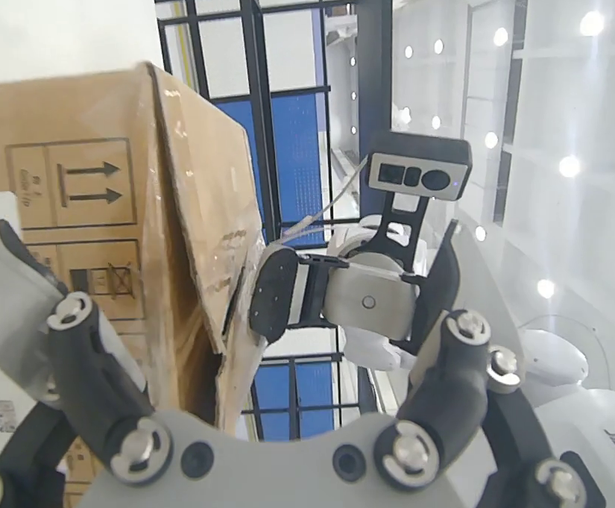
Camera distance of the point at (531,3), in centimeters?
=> Roughly 380.5 centimeters from the viewpoint.
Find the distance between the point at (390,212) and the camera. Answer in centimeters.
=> Roughly 30.2 centimeters.
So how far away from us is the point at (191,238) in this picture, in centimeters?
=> Its depth is about 14.2 centimeters.
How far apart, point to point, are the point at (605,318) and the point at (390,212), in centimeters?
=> It's about 512.7 centimeters.
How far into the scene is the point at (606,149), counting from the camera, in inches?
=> Approximately 144.7 inches.
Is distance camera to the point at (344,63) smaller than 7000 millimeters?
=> Yes
